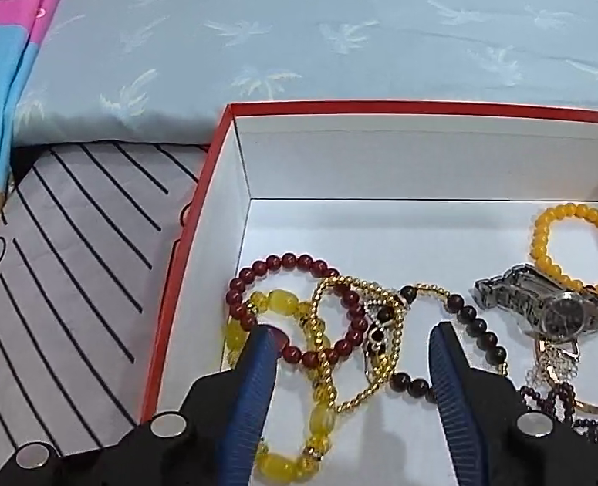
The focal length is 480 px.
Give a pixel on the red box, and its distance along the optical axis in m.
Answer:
(443, 112), 0.210 m

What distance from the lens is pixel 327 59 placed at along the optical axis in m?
0.29

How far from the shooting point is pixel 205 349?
18.4 cm

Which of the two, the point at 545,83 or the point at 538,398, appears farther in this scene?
the point at 545,83

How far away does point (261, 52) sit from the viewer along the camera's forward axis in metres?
0.30

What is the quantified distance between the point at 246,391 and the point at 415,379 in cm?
11.1

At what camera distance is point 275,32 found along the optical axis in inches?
12.36

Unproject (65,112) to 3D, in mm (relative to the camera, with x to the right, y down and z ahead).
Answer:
(-157, -83, 280)

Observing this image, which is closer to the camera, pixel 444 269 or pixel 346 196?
pixel 444 269

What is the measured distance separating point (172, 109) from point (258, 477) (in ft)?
0.67

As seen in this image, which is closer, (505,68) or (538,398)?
(538,398)

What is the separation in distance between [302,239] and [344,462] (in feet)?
0.38

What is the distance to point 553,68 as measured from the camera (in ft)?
0.91

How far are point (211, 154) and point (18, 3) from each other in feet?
1.00

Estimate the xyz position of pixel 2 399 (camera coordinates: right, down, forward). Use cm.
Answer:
(-14.8, 7.9, 19.3)

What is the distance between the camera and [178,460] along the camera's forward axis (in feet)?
0.25

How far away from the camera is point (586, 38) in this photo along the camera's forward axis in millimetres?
305

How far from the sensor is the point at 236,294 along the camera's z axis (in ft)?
0.69
